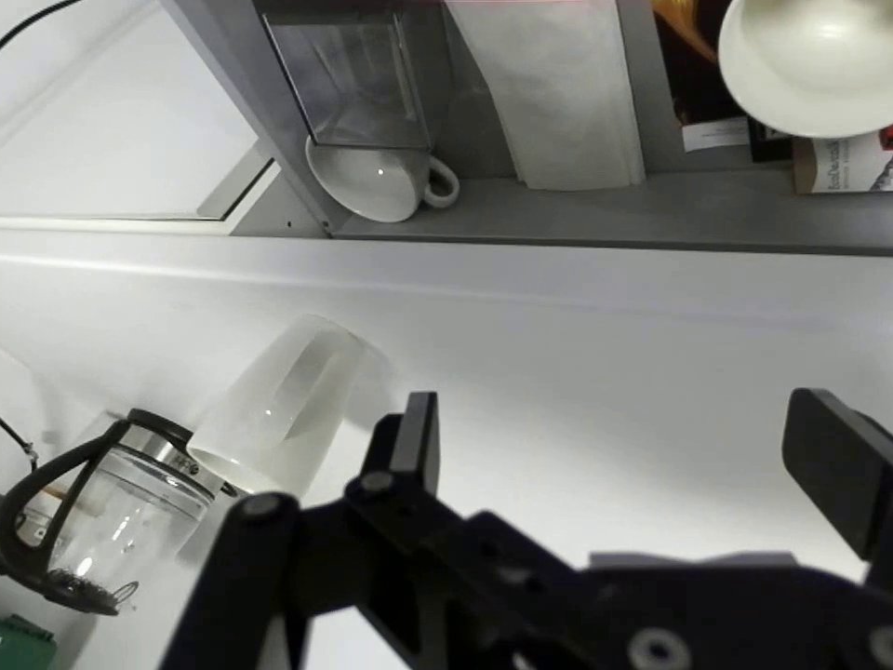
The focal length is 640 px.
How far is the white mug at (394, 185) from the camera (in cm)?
52.4
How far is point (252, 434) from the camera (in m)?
0.332
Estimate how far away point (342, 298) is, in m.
0.366
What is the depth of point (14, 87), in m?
0.863
